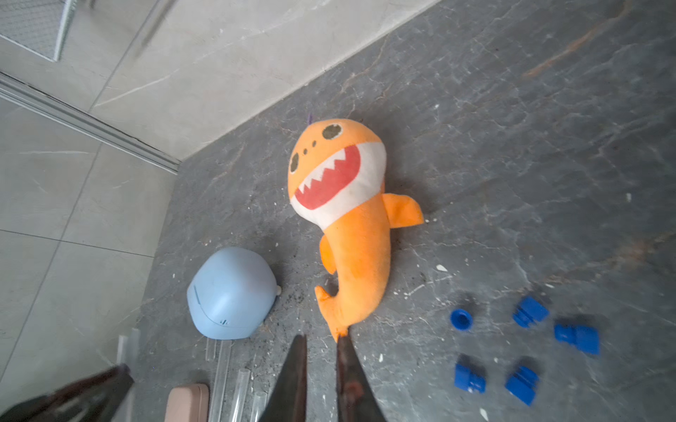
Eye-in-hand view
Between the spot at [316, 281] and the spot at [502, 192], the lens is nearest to the spot at [502, 192].
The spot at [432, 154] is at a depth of 266 mm.
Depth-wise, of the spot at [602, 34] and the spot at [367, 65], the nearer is the spot at [602, 34].
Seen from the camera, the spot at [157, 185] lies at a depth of 745 mm.
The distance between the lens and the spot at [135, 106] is 583 mm.
